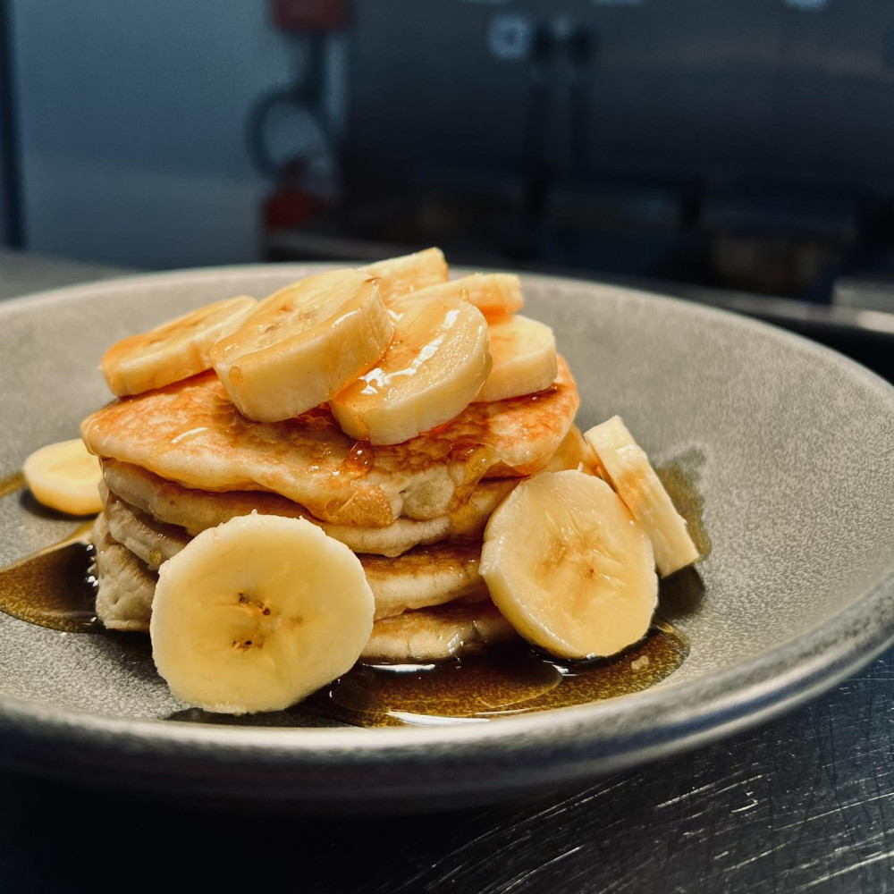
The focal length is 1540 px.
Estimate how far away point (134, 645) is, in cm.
26.3
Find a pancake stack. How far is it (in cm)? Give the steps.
Position in the image: (328, 489)
Endpoints: (103, 489), (589, 464)
Size in pixels = √((589 - 103)² + (489 - 464)²) = 487 px
True size ≈ 8.4 cm
Distance = focal length × true size / size in pixels = 1540 × 8.4 / 487 = 26.6 cm
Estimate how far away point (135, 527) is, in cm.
27.2
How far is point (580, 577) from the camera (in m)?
0.266
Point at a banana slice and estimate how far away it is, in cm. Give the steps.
Position in the image: (258, 615)
Endpoints: (153, 653), (364, 577)
Size in pixels = √((364 - 153)² + (653 - 577)²) = 224 px
True size ≈ 3.4 cm
Distance = focal length × true size / size in pixels = 1540 × 3.4 / 224 = 23.4 cm
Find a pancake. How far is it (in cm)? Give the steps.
Position in the image: (328, 454)
Endpoints: (85, 440), (550, 458)
Size in pixels = √((550 - 85)² + (458 - 440)²) = 465 px
True size ≈ 8.0 cm
Distance = focal length × true size / size in pixels = 1540 × 8.0 / 465 = 26.5 cm
